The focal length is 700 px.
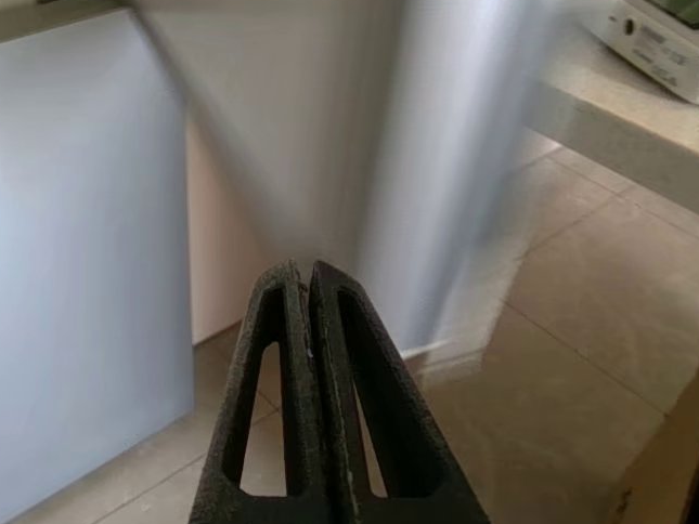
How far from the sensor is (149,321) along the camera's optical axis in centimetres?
103.4

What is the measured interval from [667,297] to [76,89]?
4.816 feet

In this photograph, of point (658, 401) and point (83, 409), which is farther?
point (658, 401)

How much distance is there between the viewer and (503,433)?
1380mm

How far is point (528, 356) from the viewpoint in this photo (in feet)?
5.059

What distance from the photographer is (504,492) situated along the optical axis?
1.283 meters

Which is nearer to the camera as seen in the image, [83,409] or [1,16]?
[1,16]

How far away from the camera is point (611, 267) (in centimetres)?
179.9

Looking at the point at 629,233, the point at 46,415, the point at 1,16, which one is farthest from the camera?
the point at 629,233

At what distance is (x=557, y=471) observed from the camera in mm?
1333

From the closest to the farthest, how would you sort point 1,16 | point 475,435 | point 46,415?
point 1,16 → point 46,415 → point 475,435

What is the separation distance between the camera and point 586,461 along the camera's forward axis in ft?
4.461

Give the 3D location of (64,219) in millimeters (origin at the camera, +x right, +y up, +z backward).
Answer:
(-351, 54, -819)

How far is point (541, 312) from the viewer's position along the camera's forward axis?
165.1 cm

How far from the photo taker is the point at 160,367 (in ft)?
3.665

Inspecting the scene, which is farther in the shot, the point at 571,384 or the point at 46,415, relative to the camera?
the point at 571,384

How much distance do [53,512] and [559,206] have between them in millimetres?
1472

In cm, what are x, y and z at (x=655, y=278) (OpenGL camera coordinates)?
(72.0, -4.4, -179.2)

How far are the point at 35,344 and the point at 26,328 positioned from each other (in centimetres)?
3.4

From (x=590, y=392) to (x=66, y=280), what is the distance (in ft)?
3.540

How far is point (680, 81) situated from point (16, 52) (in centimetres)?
59.0

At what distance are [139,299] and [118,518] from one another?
1.353 feet

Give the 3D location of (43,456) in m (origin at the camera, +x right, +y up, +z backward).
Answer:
(-0.479, -0.304, -1.019)
